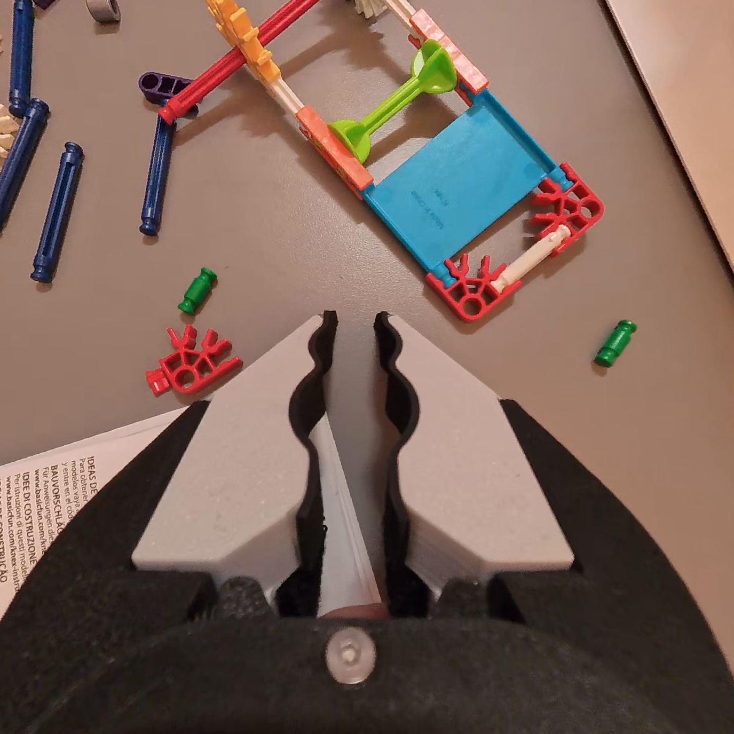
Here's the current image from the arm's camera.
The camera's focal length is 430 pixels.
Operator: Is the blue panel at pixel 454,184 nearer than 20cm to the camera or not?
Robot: Yes.
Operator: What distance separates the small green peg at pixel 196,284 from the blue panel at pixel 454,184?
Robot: 10.0cm.
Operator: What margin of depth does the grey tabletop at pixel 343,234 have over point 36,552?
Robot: 3.8cm.
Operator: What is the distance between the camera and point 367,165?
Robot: 16.6cm.
